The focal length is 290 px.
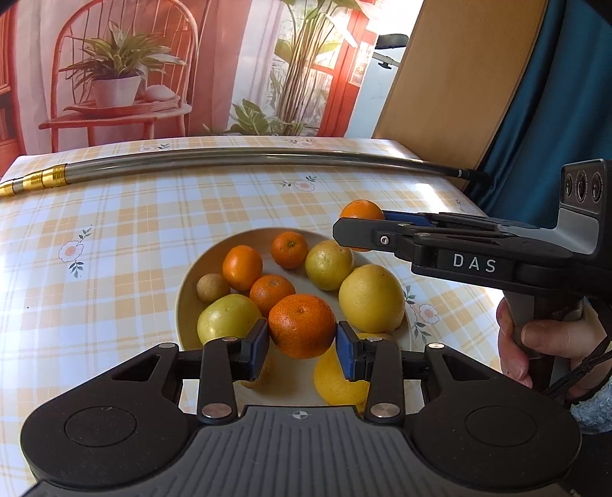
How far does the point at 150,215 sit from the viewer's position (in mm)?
296

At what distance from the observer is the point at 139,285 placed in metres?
0.233

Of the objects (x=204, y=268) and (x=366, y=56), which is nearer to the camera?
(x=204, y=268)

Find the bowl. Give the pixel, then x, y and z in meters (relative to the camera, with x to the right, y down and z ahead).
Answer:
[183, 294], at (-0.091, 0.028, 0.209)

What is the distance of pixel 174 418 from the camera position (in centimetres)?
5.4

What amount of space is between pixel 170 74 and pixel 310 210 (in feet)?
1.908

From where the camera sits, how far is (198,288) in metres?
0.219

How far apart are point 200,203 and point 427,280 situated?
0.965 feet

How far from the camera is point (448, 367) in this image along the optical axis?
0.083 meters

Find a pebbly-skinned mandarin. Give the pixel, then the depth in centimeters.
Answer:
(301, 325), 13.5 centimeters

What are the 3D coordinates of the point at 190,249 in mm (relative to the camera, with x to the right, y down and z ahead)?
(-112, -9, 277)

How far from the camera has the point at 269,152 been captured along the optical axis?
415mm

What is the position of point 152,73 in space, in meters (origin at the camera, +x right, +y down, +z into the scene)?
(-0.383, -0.477, 0.551)

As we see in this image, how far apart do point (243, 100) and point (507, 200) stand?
0.748 m

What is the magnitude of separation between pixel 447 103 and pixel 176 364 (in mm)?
816

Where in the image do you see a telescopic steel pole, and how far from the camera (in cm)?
(249, 158), 40.3 cm

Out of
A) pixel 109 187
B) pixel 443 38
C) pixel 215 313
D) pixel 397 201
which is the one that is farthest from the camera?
pixel 443 38

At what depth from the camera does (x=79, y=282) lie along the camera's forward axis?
8.35 inches

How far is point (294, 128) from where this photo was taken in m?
0.822

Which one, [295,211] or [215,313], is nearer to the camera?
[215,313]
